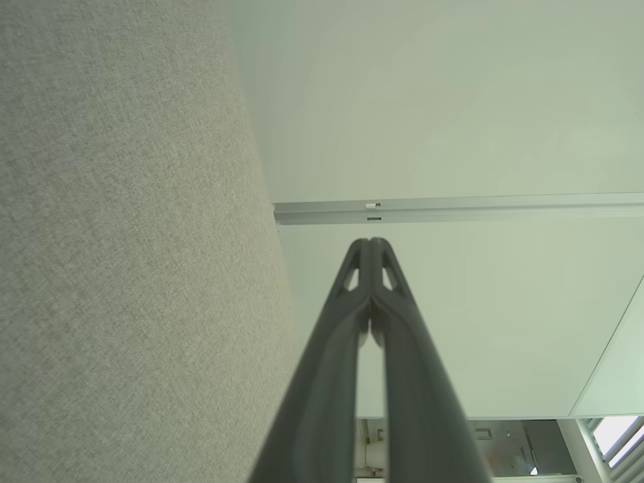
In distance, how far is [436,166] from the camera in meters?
0.64

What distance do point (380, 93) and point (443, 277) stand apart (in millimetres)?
453

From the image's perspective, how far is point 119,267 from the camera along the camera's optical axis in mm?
180

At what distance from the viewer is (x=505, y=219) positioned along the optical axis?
0.67 metres

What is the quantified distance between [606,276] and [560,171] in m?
0.33

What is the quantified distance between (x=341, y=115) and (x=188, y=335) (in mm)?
520

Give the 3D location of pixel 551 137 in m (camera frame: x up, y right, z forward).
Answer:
(0.195, 0.429, 0.556)

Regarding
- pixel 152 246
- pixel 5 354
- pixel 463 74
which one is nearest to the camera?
pixel 5 354

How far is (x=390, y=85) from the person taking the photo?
58.3 cm

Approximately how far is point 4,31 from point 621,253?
0.98m

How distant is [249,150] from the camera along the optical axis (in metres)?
0.36

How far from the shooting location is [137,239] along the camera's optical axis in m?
0.19

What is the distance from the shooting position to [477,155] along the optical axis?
61.0 centimetres

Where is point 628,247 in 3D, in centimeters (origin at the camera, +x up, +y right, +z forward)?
(-1.4, 69.3, 65.3)

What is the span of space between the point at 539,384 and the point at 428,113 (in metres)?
0.90

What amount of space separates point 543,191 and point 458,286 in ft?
0.97

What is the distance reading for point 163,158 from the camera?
0.21 m

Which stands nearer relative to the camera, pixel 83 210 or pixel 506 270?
pixel 83 210

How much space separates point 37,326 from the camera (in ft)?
0.46

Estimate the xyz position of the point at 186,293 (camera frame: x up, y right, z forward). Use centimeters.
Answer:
(-3.5, -9.2, 23.4)

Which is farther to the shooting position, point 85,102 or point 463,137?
point 463,137

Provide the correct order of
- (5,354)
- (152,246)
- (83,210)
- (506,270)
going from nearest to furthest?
(5,354) < (83,210) < (152,246) < (506,270)

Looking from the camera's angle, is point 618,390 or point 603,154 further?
point 618,390
